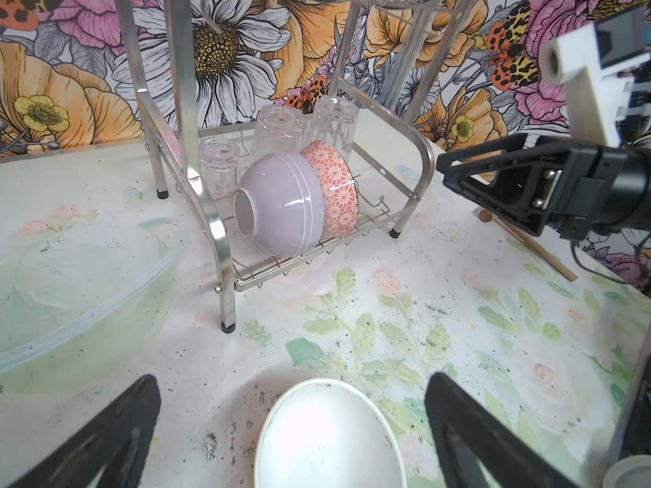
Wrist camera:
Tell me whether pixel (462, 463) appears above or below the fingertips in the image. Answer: below
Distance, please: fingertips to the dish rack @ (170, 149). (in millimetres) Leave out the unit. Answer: 232
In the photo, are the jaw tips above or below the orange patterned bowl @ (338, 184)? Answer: below
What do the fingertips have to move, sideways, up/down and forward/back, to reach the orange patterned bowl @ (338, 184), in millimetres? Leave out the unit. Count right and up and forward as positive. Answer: +50, +1, +225
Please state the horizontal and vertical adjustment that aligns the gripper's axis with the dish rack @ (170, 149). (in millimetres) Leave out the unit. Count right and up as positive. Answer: -111, +40
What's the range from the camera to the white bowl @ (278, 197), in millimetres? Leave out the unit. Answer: 266
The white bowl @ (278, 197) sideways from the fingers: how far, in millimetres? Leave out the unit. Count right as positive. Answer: -13
